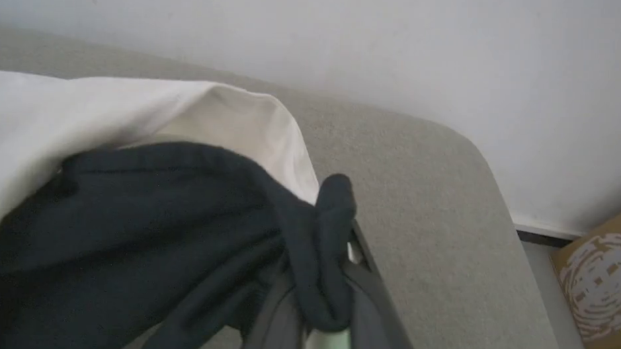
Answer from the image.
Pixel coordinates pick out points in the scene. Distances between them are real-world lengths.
range the spot at pixel (317, 47) to the spot at pixel (386, 22)	3.9 inches
the spot at pixel (567, 132) camera depth	20.9 inches
the spot at pixel (495, 197)/the spot at pixel (475, 107) farther from lens	the spot at pixel (475, 107)
the spot at pixel (317, 47) depth (from camera)	18.4 inches
the spot at pixel (386, 22) distance to camera	16.9 inches
camera depth of the spot at pixel (371, 112)	16.2 inches
distance from camera to the spot at pixel (421, 27)	16.8 inches
point-to-point distance the spot at pixel (421, 27)–the spot at pixel (567, 132)	13.1 inches
